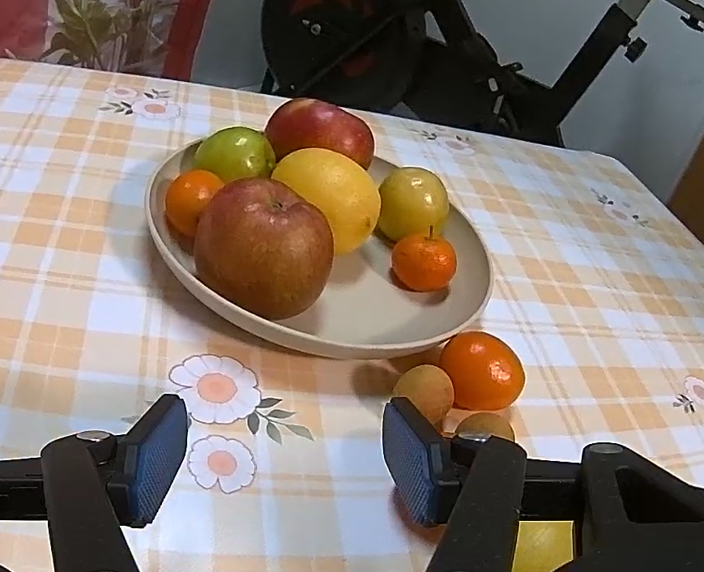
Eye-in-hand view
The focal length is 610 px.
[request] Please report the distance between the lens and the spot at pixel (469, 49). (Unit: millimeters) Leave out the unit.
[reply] 1069
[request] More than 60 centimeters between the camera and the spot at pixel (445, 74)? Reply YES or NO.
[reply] YES
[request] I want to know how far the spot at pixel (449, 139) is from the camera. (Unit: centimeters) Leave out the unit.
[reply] 55.1
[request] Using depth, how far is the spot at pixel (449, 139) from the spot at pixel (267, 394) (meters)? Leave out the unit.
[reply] 0.367
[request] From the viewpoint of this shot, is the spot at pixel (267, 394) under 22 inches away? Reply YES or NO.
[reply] YES
